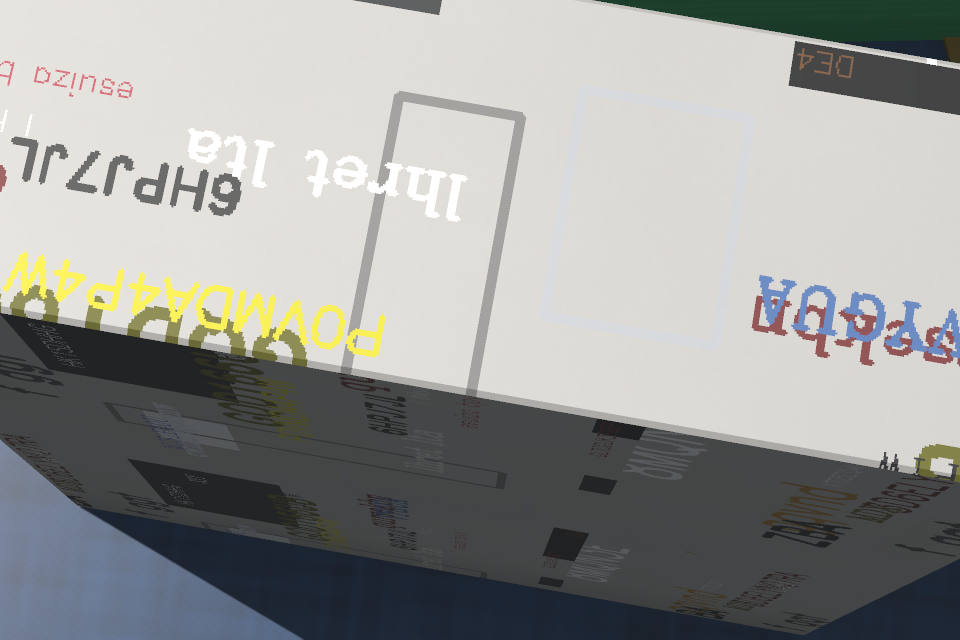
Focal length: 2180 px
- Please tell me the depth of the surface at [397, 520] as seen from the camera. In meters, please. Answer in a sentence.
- From the lens, the surface at [397, 520] is about 0.433 m away.
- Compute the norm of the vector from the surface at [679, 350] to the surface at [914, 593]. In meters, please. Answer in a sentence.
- The surface at [679, 350] and the surface at [914, 593] sit about 0.236 m from each other.
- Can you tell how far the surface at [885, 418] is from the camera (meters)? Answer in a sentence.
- Looking through the camera, the surface at [885, 418] is about 0.292 m away.
